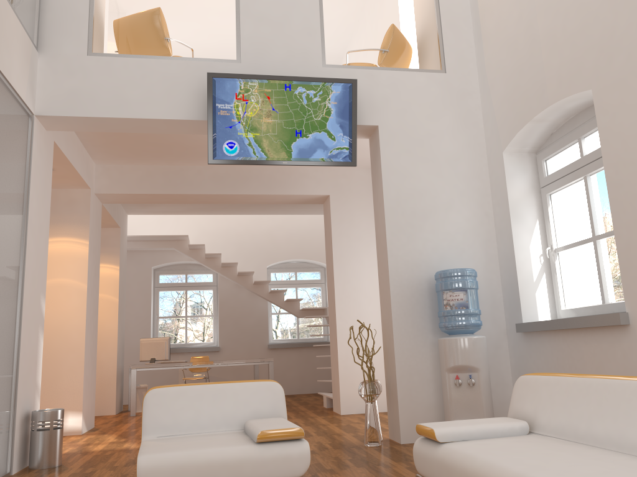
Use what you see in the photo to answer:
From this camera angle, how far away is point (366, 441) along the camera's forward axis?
15.9 feet

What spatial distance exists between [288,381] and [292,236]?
2.97 meters

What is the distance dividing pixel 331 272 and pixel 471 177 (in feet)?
9.18

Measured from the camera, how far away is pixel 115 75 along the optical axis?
5075 mm

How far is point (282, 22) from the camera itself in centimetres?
549

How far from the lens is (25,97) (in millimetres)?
4632

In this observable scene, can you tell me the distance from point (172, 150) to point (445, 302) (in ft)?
13.1

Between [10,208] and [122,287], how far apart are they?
5.16 metres

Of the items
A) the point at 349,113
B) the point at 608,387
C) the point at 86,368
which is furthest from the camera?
the point at 86,368

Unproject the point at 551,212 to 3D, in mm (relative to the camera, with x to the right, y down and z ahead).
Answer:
(2161, -239, 5116)

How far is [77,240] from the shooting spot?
6880 millimetres

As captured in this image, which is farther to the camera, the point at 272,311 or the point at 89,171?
the point at 272,311

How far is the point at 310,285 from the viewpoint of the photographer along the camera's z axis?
38.8 feet

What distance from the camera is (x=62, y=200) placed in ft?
22.8

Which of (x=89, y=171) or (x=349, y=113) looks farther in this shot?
(x=89, y=171)

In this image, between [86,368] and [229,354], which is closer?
[86,368]

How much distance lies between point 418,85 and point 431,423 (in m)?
3.70

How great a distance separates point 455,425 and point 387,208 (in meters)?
2.73

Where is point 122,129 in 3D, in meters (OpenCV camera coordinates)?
(-1.87, -1.04, 5.26)

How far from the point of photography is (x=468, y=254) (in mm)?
5328

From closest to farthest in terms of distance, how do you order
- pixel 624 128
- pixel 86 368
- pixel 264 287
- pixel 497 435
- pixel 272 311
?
pixel 497 435, pixel 624 128, pixel 86 368, pixel 264 287, pixel 272 311

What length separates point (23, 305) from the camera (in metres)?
4.54

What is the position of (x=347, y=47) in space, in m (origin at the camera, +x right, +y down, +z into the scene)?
(0.29, -1.94, 5.58)
